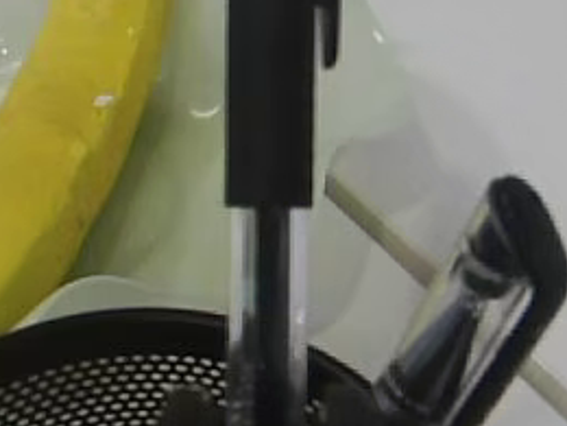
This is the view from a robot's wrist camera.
1. Camera-wise, the point at (391, 256) or the black clip seen at (474, 313), which is closer?
the black clip seen at (474, 313)
2. Between the black grip seen at (271, 103) and the black clip seen at (474, 313), how far is it?
4.1 centimetres
3. depth from camera for the point at (472, 27)
41.8 centimetres
4. Ranking the point at (435, 18) and the point at (190, 315) by distance from the camera, which comes out farther?
the point at (435, 18)
5. Is it more than 8 centimetres from the camera to the black grip seen at (271, 103)? Reply YES or NO.
YES
